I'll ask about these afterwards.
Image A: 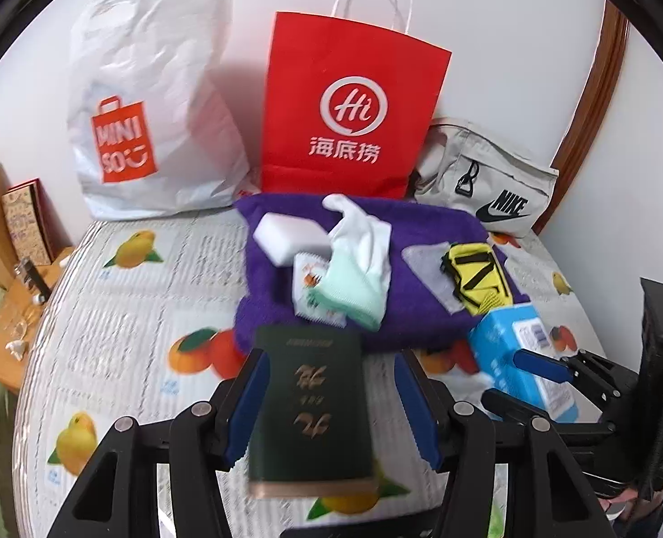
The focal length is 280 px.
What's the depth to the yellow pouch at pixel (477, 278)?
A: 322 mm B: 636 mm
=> A
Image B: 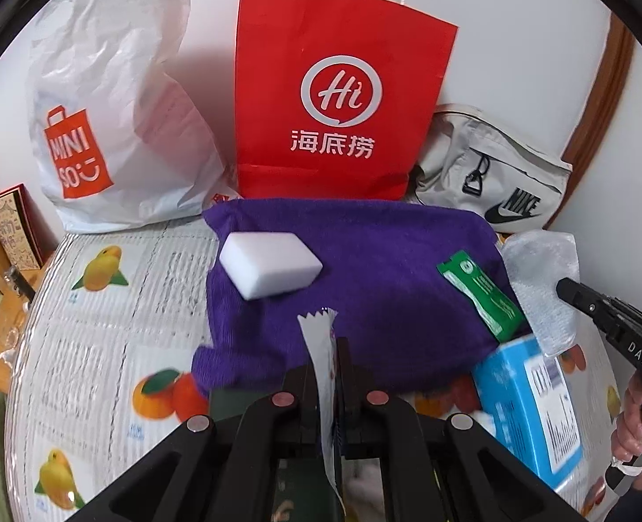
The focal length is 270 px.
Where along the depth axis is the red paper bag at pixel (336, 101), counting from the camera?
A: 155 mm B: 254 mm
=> B
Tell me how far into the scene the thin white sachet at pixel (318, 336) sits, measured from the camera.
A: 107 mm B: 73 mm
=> A
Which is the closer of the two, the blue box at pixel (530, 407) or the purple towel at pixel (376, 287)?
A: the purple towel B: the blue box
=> B
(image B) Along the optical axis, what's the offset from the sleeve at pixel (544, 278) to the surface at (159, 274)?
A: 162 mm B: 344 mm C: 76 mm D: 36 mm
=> C
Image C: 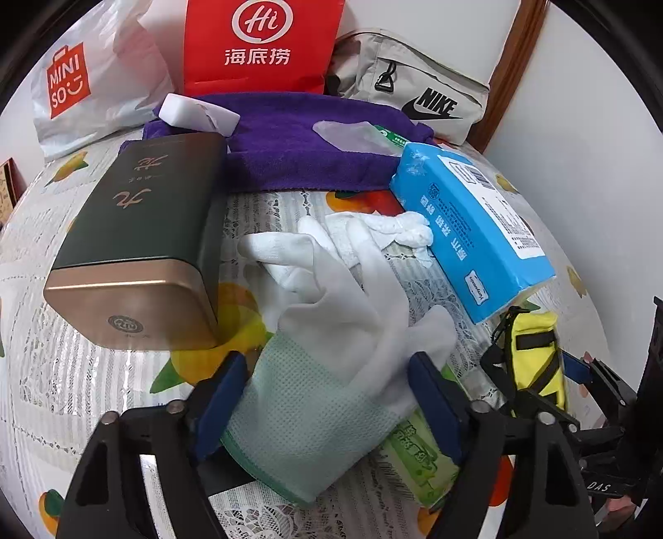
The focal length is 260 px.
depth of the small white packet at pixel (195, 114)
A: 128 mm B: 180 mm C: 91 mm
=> B
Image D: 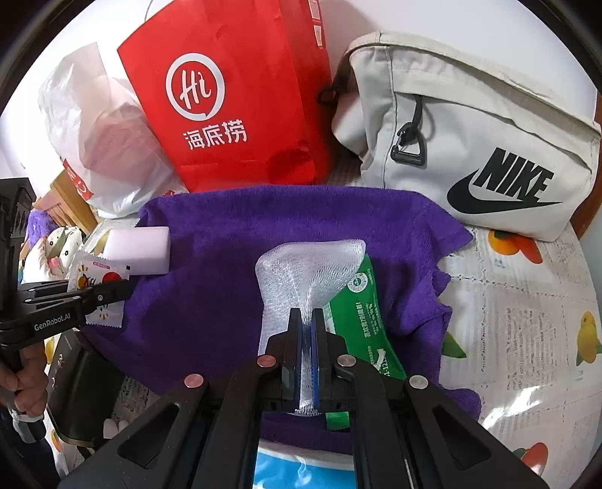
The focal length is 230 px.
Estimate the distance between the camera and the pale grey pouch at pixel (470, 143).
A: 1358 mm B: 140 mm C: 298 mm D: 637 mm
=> B
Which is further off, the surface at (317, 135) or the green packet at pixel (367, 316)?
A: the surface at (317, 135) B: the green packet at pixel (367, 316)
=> A
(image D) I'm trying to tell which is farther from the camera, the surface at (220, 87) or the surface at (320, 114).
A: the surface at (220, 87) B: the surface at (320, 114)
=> B
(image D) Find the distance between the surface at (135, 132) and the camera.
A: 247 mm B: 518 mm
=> A
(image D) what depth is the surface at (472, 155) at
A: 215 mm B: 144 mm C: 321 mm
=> B
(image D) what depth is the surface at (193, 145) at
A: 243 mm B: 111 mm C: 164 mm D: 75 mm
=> A
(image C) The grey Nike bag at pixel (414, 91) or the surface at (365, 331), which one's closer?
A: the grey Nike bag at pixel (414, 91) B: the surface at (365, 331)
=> B
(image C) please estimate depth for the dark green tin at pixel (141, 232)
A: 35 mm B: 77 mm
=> B
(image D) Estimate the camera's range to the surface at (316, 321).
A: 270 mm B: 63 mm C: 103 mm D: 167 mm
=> C
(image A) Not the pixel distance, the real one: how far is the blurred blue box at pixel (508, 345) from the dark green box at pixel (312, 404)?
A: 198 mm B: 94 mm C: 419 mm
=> A
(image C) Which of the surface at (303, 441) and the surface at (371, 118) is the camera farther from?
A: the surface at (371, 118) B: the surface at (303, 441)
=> A
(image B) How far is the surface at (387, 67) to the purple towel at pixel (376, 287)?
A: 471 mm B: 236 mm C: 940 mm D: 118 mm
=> B
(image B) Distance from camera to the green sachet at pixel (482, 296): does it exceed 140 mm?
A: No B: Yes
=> B
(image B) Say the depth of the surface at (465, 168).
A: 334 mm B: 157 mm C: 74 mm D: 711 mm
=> A
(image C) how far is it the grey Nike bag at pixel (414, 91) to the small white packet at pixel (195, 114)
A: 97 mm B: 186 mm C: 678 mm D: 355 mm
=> D
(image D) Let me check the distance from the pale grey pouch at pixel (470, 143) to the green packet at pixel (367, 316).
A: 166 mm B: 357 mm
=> A
